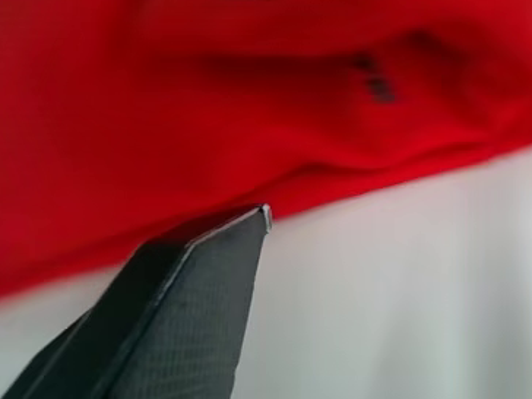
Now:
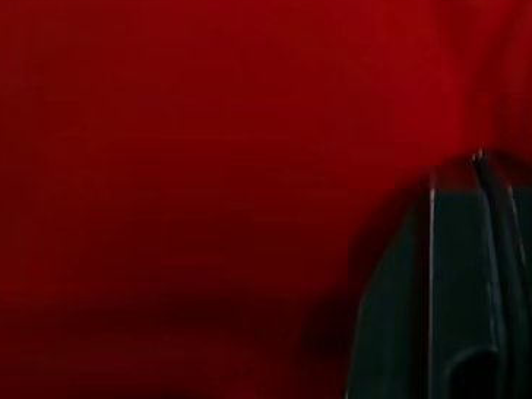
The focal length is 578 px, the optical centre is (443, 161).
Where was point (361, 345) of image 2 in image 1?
on the gripper
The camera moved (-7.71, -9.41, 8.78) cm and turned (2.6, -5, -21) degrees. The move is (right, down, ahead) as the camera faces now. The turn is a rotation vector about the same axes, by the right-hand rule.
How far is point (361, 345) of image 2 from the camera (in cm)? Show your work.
Match in image 1: it moves with the camera, so can't triangulate
Estimated depth ~ 5.7 cm
